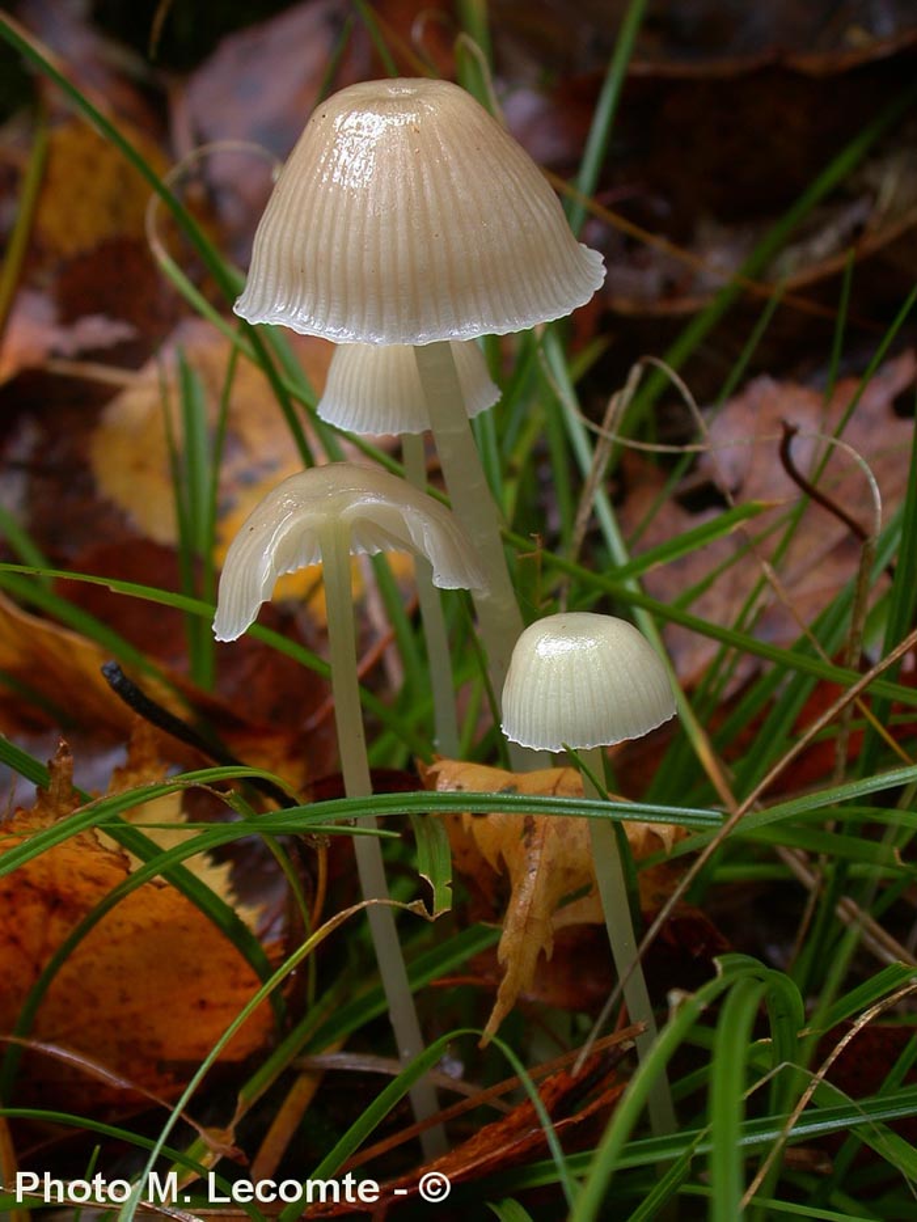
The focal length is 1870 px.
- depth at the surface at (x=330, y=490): 13 centimetres.
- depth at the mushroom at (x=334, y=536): 13 centimetres.
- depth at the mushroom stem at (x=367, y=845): 14 centimetres.
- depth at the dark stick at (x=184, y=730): 15 centimetres.
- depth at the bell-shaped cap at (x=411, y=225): 13 centimetres.
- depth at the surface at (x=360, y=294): 13 centimetres.
